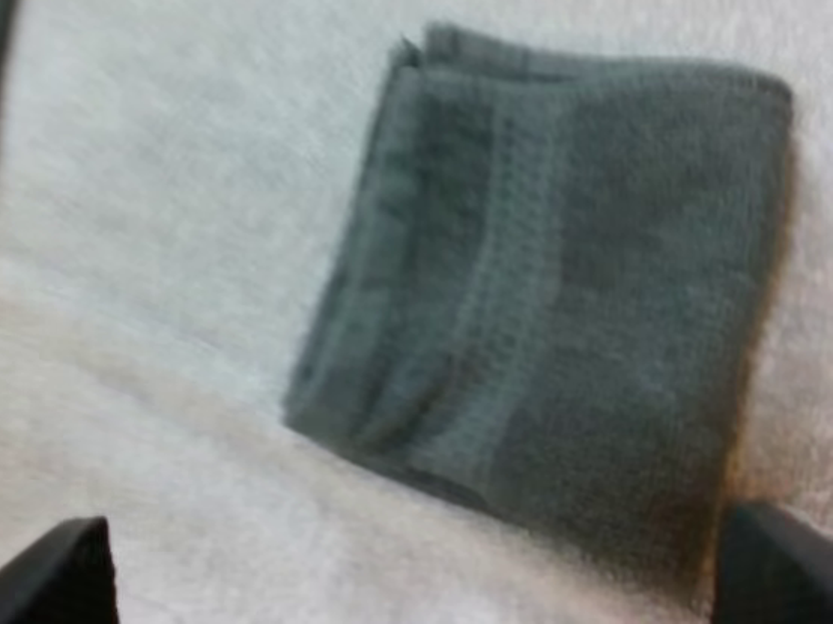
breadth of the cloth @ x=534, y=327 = 0.14 m
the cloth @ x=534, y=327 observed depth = 0.30 m
